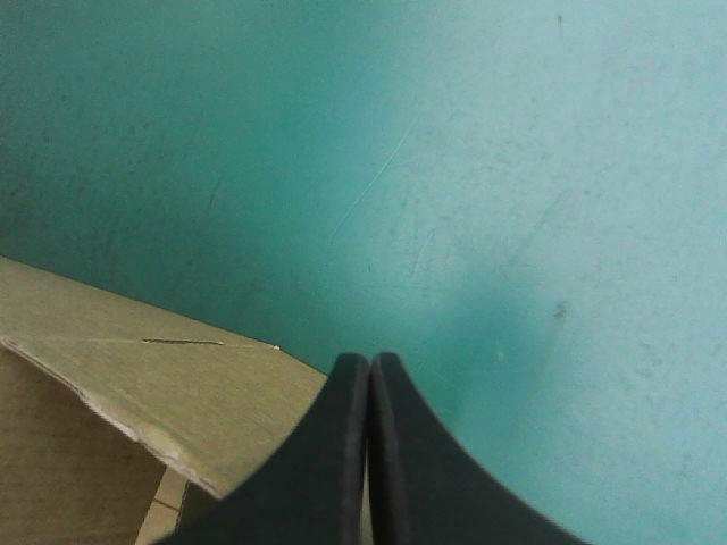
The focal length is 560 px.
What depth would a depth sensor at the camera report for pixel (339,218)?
11.6 in
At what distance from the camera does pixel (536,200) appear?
10.8 in
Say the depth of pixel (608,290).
10.4 in
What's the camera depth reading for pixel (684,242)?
10.2 in
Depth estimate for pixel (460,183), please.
11.1 in
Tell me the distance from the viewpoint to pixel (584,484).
10.3 in
